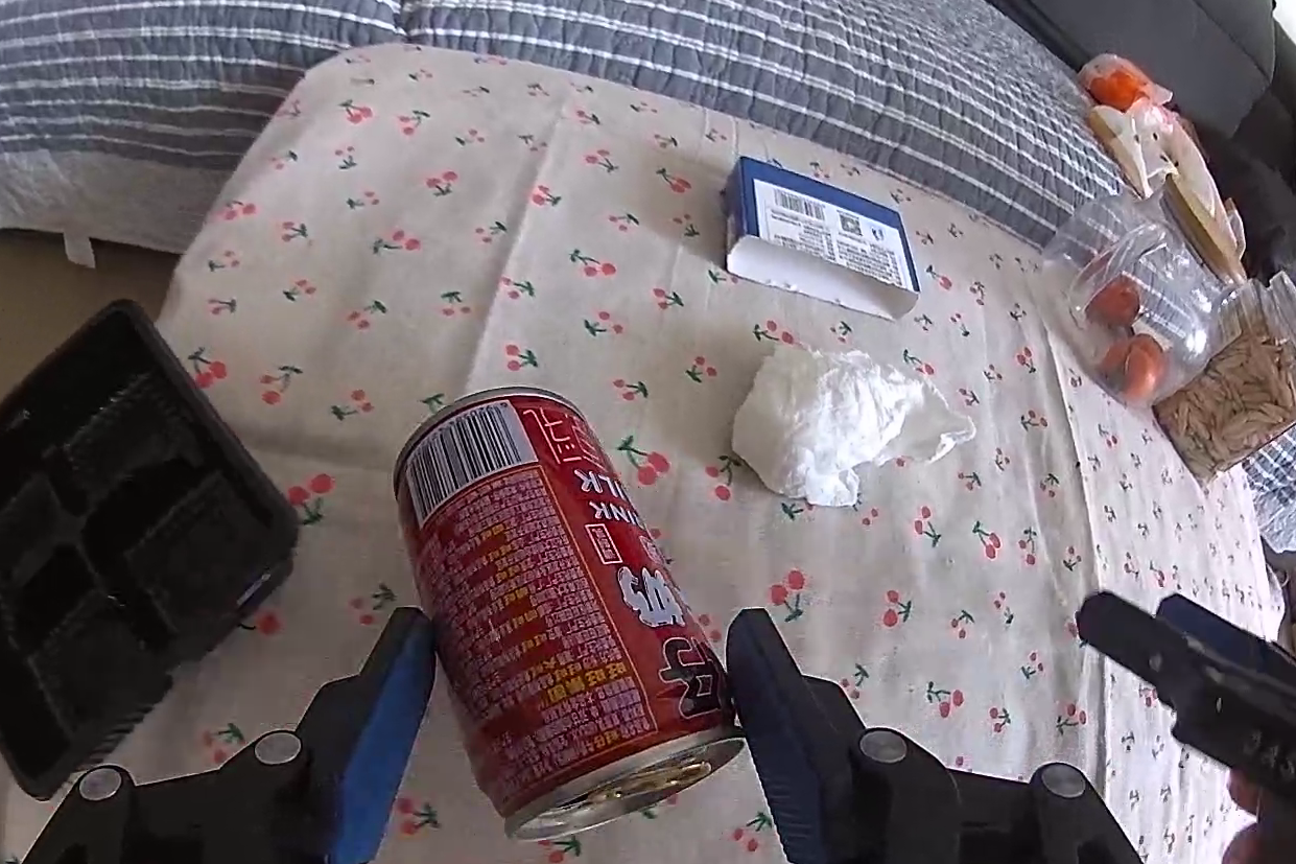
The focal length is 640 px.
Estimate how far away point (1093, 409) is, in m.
0.29
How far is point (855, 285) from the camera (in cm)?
26.2
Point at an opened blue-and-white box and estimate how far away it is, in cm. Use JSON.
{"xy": [825, 238], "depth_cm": 25.7}
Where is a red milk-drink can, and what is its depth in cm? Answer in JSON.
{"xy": [562, 601], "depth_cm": 9.9}
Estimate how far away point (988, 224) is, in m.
0.35
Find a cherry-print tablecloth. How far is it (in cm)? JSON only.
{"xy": [988, 668], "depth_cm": 20.7}
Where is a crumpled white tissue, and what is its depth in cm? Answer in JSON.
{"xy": [833, 422], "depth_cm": 20.6}
